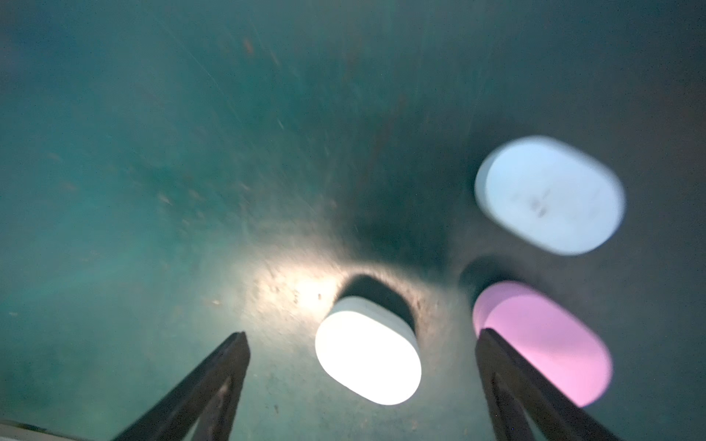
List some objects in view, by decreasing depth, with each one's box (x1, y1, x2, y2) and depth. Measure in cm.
1. white oval block: [315, 296, 421, 405], 13.4 cm
2. pink oval block: [473, 282, 612, 407], 11.6 cm
3. white oval block: [475, 136, 625, 255], 11.0 cm

